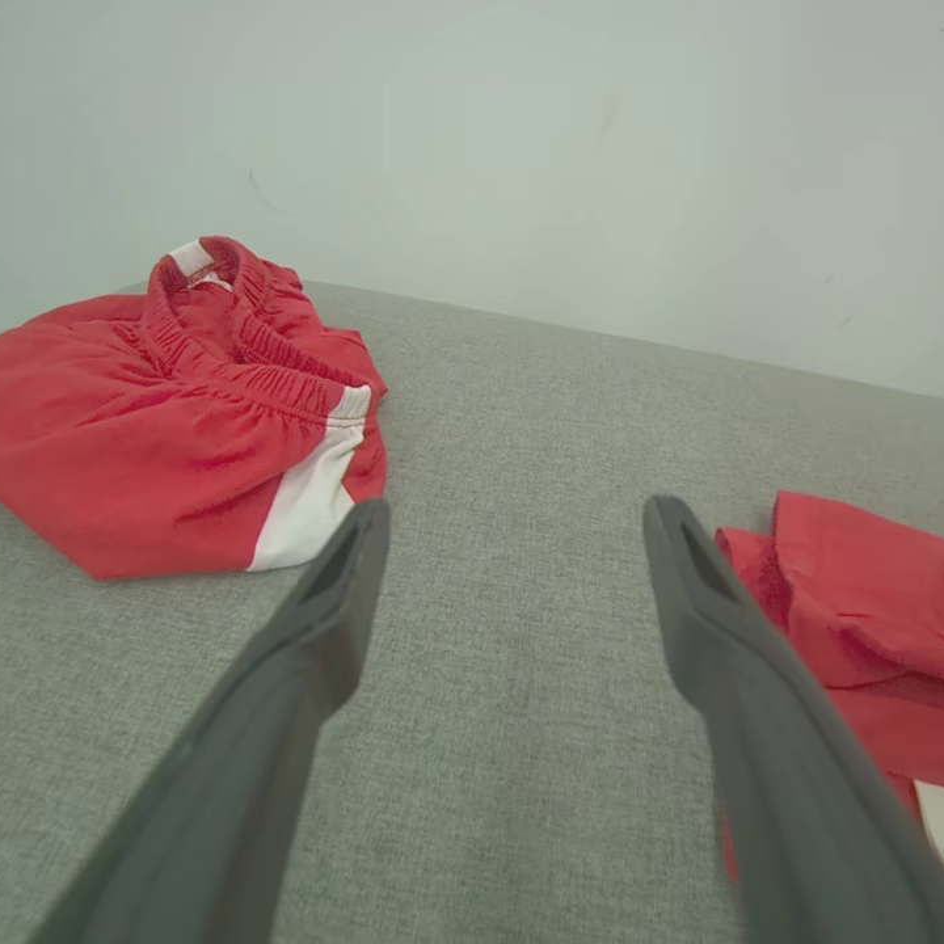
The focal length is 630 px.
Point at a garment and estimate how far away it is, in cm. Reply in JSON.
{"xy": [160, 417], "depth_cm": 21.4}
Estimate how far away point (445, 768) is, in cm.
18.0
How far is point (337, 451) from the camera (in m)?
0.242
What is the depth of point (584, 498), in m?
0.269
